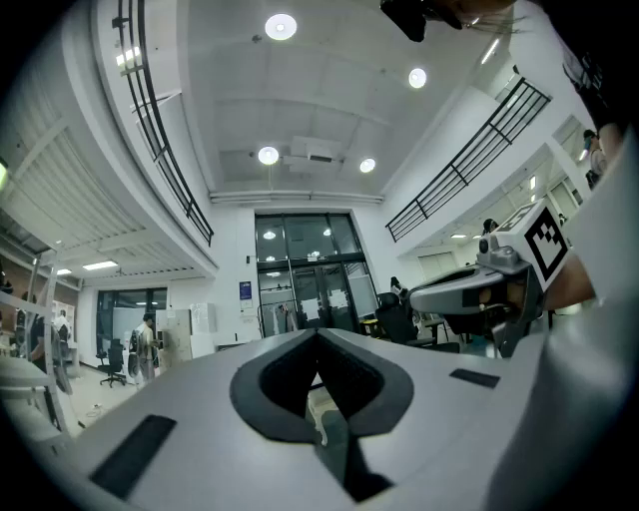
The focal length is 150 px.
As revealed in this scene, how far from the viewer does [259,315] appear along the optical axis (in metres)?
3.095

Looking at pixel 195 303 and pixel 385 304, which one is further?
pixel 195 303

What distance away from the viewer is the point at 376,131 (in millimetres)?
3292

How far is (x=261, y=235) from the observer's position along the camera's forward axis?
165.63 inches

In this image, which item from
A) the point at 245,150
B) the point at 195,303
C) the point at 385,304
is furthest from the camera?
the point at 245,150

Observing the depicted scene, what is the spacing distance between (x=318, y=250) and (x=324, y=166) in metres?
2.453

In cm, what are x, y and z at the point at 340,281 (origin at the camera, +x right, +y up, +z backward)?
(71.2, -73.5, -413.0)

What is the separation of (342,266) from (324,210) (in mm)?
2005

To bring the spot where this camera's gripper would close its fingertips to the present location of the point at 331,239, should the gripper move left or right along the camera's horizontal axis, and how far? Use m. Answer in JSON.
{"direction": "right", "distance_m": 0.516}

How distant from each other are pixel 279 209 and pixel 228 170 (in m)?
2.060

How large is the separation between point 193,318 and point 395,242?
5.881 metres

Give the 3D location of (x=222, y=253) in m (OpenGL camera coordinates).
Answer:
(-2.323, 0.066, -3.430)

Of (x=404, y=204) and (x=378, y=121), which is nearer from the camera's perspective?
(x=378, y=121)

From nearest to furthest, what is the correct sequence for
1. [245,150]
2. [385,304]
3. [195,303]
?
[385,304] → [195,303] → [245,150]

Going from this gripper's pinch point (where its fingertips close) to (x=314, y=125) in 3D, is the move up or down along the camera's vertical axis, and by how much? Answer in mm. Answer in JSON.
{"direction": "up", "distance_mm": 3396}

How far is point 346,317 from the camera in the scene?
12.259 ft

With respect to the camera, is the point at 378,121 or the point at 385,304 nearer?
the point at 385,304

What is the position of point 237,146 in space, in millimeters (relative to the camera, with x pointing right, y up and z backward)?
(-2117, 2974, -3299)

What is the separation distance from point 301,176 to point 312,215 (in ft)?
4.339

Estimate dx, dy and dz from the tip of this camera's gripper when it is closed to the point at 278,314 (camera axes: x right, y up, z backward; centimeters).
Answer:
(-81.4, -123.3, -299.0)

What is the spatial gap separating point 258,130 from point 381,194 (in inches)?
175.19

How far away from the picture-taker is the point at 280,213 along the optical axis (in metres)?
4.615

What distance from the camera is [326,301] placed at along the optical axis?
3786 millimetres

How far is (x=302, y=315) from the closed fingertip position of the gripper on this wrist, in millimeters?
3666

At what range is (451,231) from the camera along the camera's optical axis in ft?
10.760

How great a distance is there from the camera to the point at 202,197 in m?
3.114

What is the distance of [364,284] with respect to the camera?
14.020 ft
